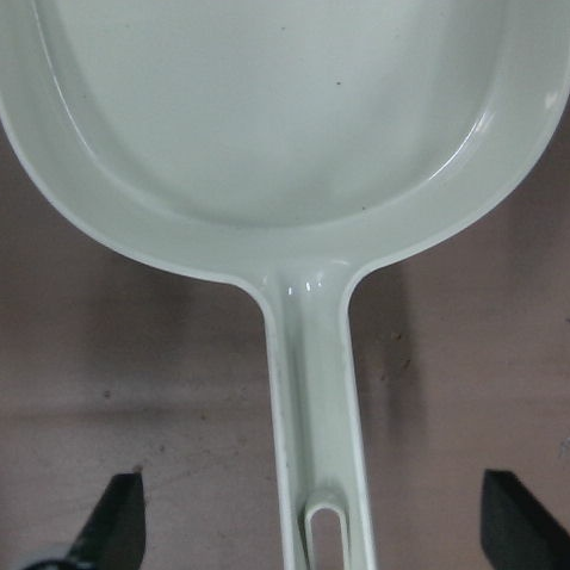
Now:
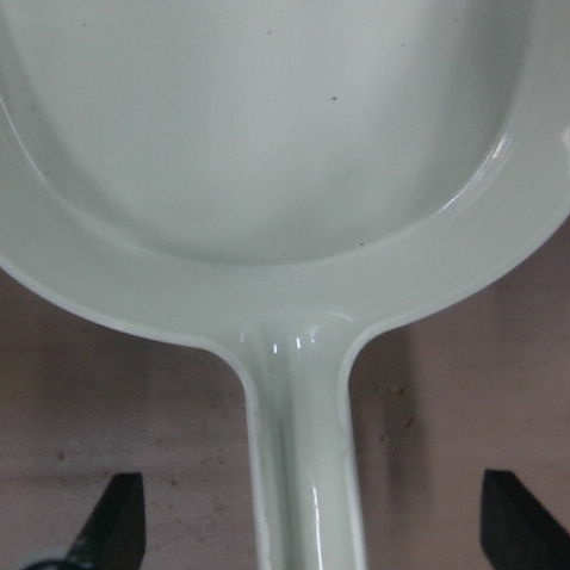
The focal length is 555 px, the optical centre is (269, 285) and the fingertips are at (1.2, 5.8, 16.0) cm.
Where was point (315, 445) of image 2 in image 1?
[322, 367]
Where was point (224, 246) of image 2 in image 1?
[247, 211]
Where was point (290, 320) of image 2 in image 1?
[301, 267]
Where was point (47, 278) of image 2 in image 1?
[103, 230]
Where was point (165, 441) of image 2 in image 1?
[195, 382]
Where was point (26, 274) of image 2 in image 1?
[87, 227]
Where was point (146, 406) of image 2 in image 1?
[179, 351]
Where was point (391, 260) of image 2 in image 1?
[387, 219]
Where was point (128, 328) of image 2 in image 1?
[170, 268]
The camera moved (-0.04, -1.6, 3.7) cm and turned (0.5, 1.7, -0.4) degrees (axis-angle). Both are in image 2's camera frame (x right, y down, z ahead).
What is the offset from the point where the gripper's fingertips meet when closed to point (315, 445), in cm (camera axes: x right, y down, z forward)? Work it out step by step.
In image 1: (322, 367)
Lens distortion: small
With the camera's turn undone = (322, 367) rotated by (-0.5, -1.7, 0.4) degrees = (305, 372)
Parallax in y = 372 - 445 = -73 px
Pixels from centre = 372 - 285 = 87 px
Depth = (focal length * move down - pixels from centre * move ahead) / parallax = (555 * (-1.6) - 87 * 3.7) / (-73) = (-888 - 321.9) / (-73) = -1209.9 / (-73) = 16.6 cm
Right of the camera = (x - centre x) * depth / focal length = (315 - 269) * 16.6 / 555 = 1.4 cm
Down from the camera = (y - centre y) * depth / focal length = (445 - 285) * 16.6 / 555 = 4.8 cm
Offset = (right, down, depth) - fingertips = (1.4, 4.8, 16.6) - (1.2, 5.8, 16.0) = (0.2, -1.0, 0.6) cm
Would the fingertips close on that exact spot? maybe
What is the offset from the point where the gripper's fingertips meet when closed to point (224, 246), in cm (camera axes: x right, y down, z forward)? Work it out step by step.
In image 1: (247, 211)
Lens distortion: small
With the camera's turn undone = (247, 211) rotated by (-0.5, -1.7, 0.4) degrees = (231, 216)
Parallax in y = 216 - 246 = -30 px
Pixels from centre = 216 - 285 = -69 px
Depth = (focal length * move down - pixels from centre * move ahead) / parallax = (555 * (-1.6) - (-69) * 3.7) / (-30) = (-888 - (-255.3)) / (-30) = -632.7 / (-30) = 21.1 cm
Right of the camera = (x - centre x) * depth / focal length = (224 - 269) * 21.1 / 555 = -1.7 cm
Down from the camera = (y - centre y) * depth / focal length = (246 - 285) * 21.1 / 555 = -1.5 cm
Offset = (right, down, depth) - fingertips = (-1.7, -1.5, 21.1) - (1.2, 5.8, 16.0) = (-2.9, -7.3, 5.1) cm
Would the fingertips close on that exact spot? no
